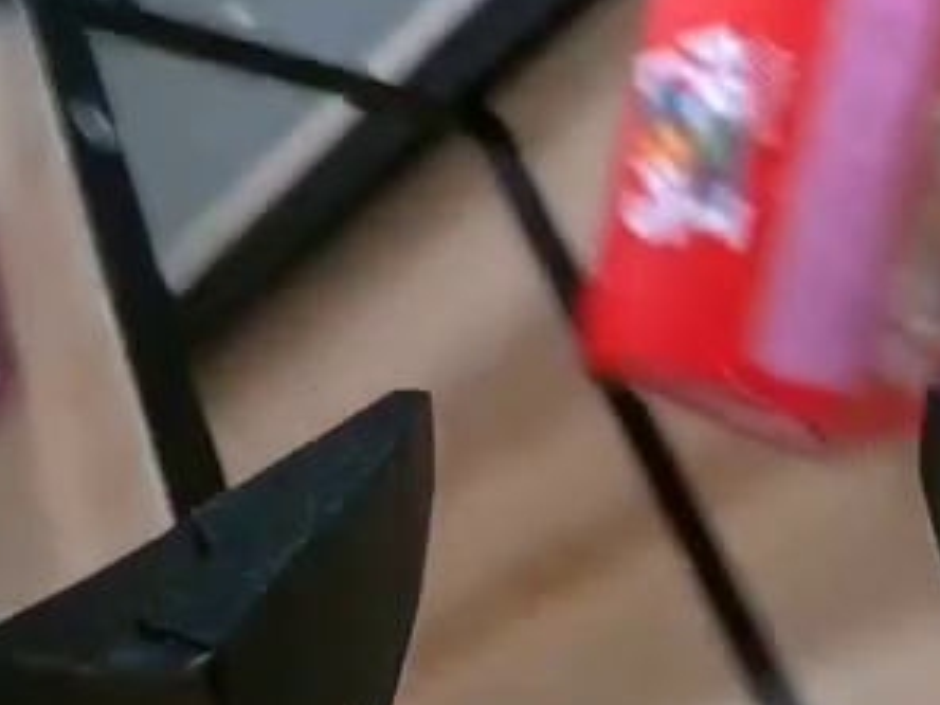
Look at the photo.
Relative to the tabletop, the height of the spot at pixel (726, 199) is 118 mm.
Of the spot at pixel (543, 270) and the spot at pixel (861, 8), the spot at pixel (543, 270) is lower.
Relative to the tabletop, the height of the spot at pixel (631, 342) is 120 mm.
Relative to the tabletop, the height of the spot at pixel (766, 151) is 117 mm.
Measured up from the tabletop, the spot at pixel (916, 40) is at 114 mm.
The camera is 244 mm above the tabletop.
